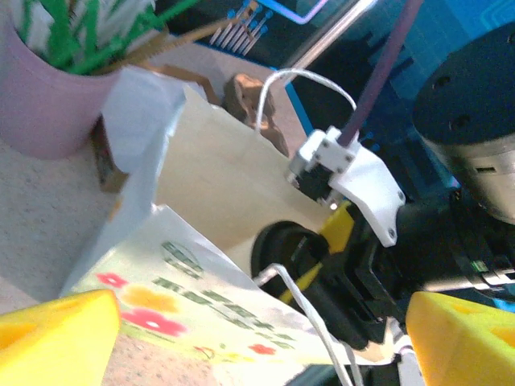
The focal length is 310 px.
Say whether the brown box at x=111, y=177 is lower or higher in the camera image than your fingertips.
higher
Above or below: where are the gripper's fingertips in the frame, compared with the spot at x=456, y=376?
above
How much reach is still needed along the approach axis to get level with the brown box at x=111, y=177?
29.2 centimetres
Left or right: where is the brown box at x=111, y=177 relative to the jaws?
left
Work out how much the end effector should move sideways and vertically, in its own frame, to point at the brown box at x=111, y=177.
left 19.3 centimetres, then down 9.0 centimetres
